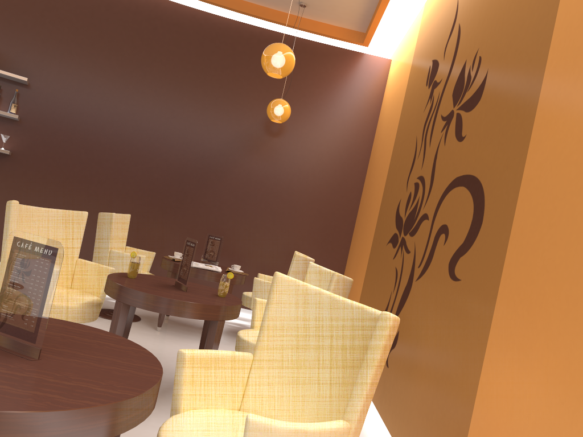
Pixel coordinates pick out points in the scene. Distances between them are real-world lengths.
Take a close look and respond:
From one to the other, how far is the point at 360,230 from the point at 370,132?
144 centimetres

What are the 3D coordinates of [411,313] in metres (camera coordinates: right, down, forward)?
(0.78, 0.62, 3.29)

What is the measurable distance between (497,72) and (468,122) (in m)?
0.37

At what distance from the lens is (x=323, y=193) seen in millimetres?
6749

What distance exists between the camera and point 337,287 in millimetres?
3136

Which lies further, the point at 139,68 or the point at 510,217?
the point at 139,68

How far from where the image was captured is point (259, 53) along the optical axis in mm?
6730

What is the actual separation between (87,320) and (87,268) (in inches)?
20.6

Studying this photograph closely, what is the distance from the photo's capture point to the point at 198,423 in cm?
176

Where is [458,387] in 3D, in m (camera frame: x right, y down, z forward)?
(0.76, 0.77, 2.30)

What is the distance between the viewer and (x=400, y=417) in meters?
3.03

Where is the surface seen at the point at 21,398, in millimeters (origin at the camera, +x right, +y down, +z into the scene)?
(-614, 410, 1149)

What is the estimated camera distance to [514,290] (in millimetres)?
1984

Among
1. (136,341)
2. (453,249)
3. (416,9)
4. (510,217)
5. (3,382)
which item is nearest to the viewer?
(3,382)

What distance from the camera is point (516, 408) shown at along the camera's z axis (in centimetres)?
178

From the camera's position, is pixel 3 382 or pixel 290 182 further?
pixel 290 182

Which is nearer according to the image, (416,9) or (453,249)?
(453,249)

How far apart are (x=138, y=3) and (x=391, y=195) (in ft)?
13.7

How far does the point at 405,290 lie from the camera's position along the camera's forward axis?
11.7 ft

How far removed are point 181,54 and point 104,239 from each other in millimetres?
2960

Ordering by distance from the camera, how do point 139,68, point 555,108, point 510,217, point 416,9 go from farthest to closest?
point 139,68 → point 416,9 → point 510,217 → point 555,108

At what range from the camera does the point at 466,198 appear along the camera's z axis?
2764 mm

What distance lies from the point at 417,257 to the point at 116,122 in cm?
452
